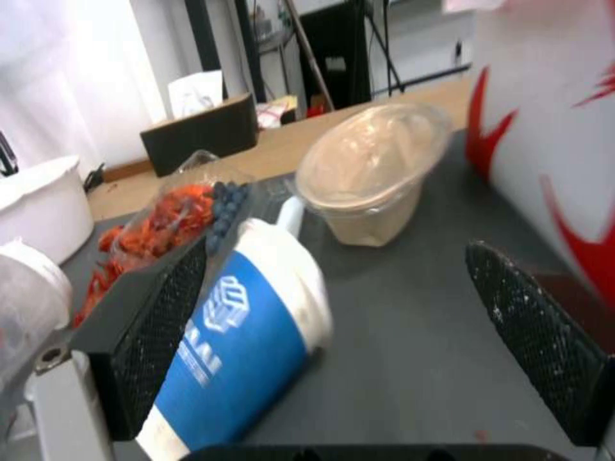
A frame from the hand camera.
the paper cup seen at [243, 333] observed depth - 8 in
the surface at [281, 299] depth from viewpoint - 8 in
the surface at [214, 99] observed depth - 27 in
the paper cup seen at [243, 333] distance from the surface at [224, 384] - 1 in
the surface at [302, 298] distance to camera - 9 in
